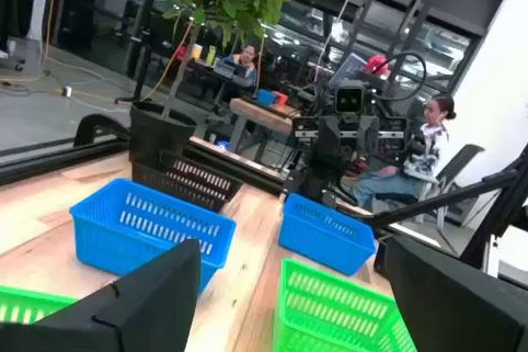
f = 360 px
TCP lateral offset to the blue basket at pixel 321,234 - right 0.08 m
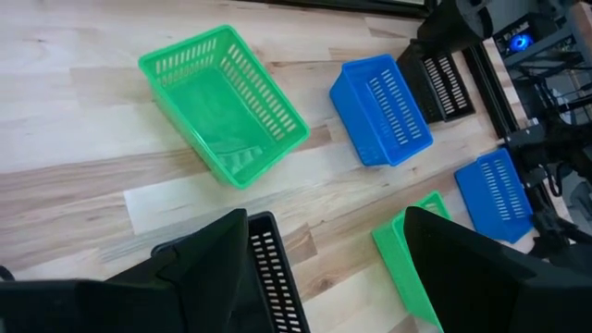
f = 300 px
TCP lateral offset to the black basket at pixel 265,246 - left 0.04 m
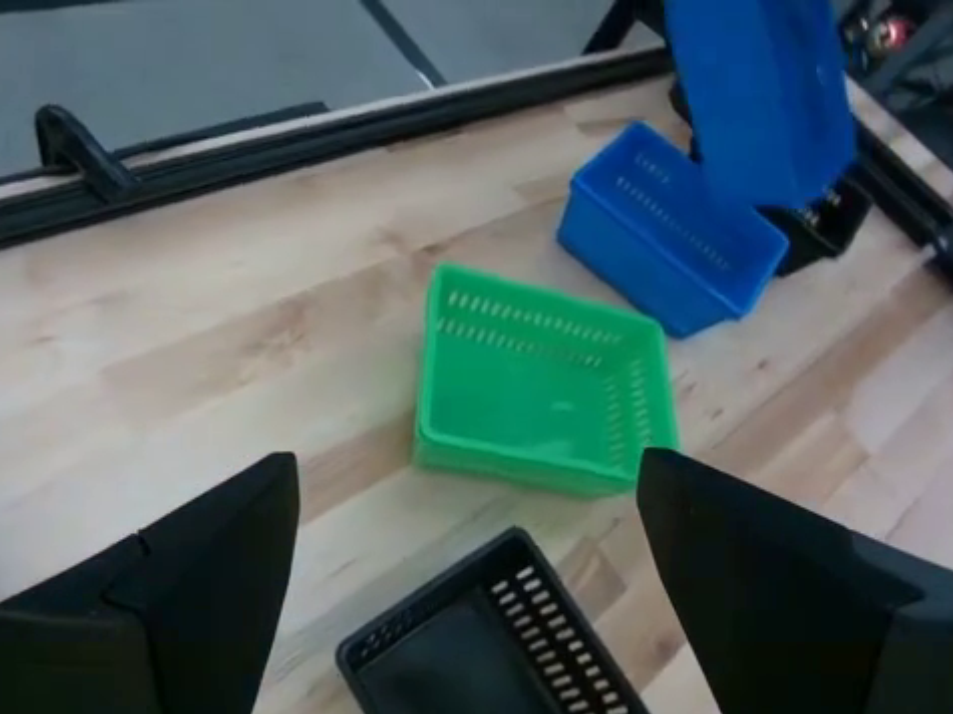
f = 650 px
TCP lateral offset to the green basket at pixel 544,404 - right 0.08 m
